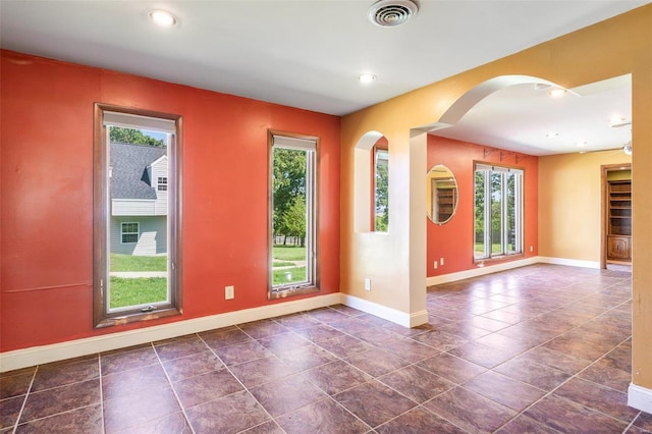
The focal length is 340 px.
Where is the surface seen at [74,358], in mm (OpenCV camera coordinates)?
(-2070, 1163, 2789)

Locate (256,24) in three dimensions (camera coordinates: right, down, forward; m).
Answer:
(-0.46, -1.25, 2.21)

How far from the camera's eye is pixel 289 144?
159 inches

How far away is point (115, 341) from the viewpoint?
2.98 m

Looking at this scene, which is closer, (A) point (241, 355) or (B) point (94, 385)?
(B) point (94, 385)

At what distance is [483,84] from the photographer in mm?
2797

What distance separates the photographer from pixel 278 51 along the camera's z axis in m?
2.58

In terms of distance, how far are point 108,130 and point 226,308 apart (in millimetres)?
2030

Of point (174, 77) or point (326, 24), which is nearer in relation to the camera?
point (326, 24)

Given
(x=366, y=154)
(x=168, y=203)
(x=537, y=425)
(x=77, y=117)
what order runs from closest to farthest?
1. (x=537, y=425)
2. (x=77, y=117)
3. (x=168, y=203)
4. (x=366, y=154)

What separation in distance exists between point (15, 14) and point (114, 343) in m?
2.52

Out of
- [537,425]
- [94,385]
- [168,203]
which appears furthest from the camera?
[168,203]

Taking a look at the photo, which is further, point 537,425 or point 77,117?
point 77,117

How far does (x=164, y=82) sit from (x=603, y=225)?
27.1 feet

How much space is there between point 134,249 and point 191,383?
1.49 m

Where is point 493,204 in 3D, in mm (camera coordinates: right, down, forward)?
(3386, -257, 6836)

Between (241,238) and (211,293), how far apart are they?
0.64 meters

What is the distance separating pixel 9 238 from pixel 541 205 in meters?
9.11

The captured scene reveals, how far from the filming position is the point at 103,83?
9.59 ft

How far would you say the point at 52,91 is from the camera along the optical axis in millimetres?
2723

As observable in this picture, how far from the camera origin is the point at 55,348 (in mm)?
2734

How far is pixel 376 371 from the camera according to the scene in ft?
8.46

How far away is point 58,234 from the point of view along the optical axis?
2748 mm
